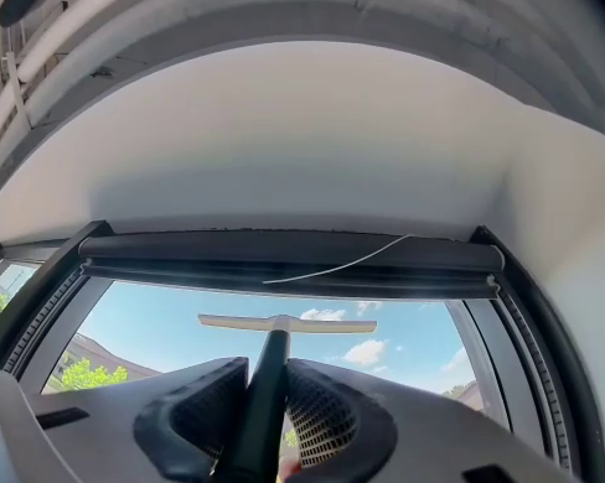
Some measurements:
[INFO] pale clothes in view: 0
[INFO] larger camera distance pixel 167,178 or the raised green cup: Can't see any raised green cup
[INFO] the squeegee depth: 6 cm
